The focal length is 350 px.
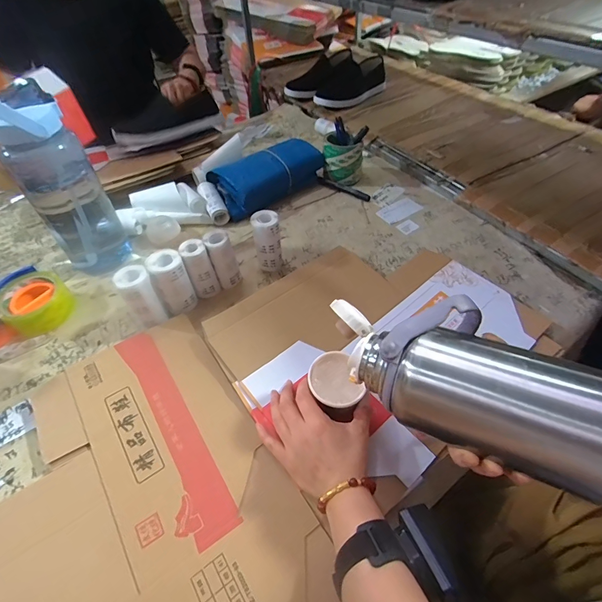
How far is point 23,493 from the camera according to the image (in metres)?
0.40

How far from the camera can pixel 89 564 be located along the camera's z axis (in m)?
0.36

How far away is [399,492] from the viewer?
1.322 feet

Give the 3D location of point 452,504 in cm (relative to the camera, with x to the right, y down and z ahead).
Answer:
(24.0, 32.1, 56.0)

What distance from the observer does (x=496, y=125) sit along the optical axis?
1.02m

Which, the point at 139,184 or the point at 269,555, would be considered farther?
the point at 139,184

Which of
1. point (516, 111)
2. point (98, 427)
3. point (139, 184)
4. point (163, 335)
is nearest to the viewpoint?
point (98, 427)

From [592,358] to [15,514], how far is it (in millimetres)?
1154

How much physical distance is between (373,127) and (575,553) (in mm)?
1318

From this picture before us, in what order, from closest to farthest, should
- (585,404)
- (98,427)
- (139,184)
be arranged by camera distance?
(585,404), (98,427), (139,184)

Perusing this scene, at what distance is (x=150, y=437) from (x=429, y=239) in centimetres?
58.5

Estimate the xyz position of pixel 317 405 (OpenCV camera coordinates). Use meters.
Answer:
(0.020, 0.120, 0.409)

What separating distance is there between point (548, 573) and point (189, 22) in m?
2.90

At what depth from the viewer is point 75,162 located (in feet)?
1.84

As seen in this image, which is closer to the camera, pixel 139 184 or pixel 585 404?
pixel 585 404

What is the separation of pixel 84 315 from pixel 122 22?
1020mm

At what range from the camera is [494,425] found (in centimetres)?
28.4

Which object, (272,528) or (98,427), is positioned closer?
(272,528)

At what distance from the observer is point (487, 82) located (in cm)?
135.7

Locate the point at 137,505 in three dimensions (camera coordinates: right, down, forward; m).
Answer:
(-0.180, 0.225, 0.391)

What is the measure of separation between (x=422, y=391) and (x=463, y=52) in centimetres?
151.7

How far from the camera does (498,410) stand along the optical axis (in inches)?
11.30

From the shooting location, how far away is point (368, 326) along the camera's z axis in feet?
1.18
